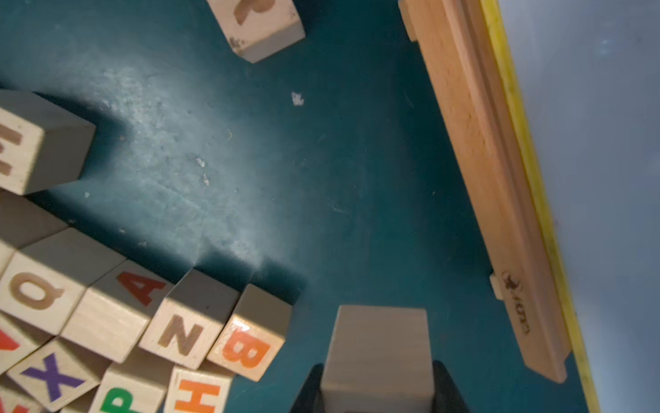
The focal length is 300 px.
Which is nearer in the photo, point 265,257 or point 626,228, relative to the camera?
point 626,228

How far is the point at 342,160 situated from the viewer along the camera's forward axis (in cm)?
16.7

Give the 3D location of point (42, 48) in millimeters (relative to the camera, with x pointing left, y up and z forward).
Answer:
(127, 66, 157)

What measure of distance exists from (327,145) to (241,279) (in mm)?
87

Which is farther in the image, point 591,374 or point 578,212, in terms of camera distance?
point 591,374

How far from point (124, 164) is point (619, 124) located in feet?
0.699

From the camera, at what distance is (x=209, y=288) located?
0.171 metres

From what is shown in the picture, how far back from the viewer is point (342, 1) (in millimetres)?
151

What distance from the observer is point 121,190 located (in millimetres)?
170

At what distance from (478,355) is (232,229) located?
0.179 meters

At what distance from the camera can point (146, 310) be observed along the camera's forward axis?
0.511 ft

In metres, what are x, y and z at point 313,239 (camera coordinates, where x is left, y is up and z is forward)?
(0.008, -0.018, 0.177)

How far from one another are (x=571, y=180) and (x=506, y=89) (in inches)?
1.67

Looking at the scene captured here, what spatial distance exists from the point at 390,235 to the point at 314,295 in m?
0.057

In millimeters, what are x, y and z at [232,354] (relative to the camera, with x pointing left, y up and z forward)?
(49, -71, 160)

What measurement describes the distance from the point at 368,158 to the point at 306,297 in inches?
3.37

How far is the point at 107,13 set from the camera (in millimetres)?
153

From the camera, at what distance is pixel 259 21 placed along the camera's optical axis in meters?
0.128

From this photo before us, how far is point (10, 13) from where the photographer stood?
0.154m

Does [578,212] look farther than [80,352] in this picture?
No

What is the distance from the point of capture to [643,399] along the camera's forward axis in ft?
0.386
